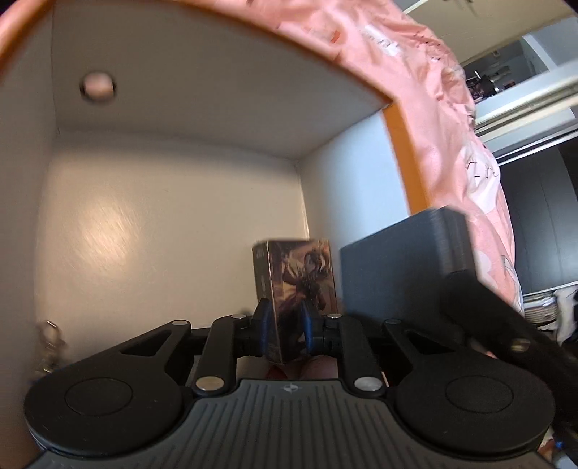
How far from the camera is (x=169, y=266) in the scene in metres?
0.162

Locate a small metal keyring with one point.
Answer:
[50,343]

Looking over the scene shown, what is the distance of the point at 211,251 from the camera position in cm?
18.3

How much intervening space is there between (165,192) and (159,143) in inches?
1.55

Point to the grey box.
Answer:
(397, 263)

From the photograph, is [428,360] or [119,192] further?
[119,192]

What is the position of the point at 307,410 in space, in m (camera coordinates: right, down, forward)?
(0.004, 0.039, 0.053)

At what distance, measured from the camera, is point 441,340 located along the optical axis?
2.99 inches

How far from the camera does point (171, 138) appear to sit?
17.8 cm

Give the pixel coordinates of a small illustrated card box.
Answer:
[296, 278]

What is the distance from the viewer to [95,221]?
0.134 m

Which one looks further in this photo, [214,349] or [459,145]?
[459,145]

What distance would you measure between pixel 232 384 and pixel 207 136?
0.595 feet

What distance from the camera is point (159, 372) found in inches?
2.36

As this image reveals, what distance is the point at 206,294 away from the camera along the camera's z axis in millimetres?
174

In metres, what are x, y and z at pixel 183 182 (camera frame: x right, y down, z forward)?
(-0.076, -0.042, 0.179)

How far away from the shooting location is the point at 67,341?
11.0 cm

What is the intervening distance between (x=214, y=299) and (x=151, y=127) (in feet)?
0.426

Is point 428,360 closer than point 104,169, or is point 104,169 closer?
point 428,360

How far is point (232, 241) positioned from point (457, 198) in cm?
27.7
